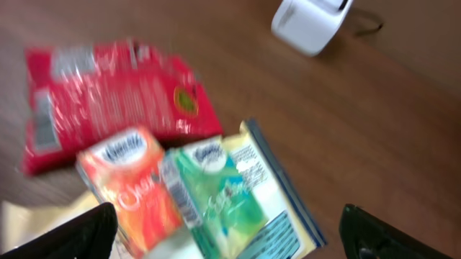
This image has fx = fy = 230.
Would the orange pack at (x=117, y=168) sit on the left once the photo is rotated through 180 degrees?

No

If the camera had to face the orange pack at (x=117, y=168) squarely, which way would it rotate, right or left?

Left

